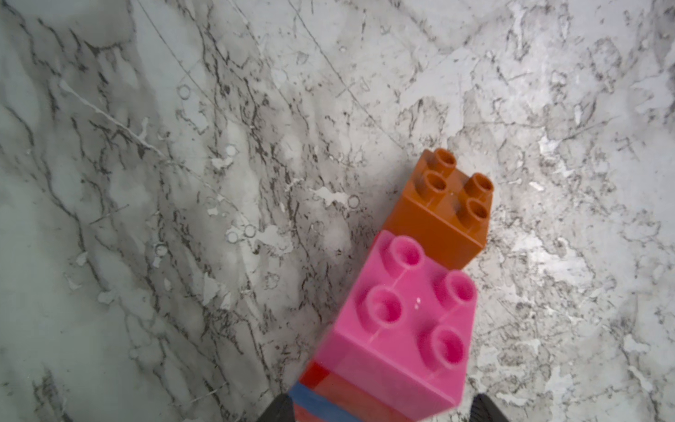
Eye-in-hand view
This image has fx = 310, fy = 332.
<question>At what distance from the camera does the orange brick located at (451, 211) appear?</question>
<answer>3.7 in.</answer>
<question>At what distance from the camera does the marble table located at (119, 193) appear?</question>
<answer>5.5 in.</answer>
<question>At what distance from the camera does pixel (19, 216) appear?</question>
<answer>5.7 in.</answer>
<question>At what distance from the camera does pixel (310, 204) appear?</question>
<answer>5.2 in.</answer>
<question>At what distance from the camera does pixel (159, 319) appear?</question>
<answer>5.5 in.</answer>
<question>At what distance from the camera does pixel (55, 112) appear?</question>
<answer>5.6 in.</answer>
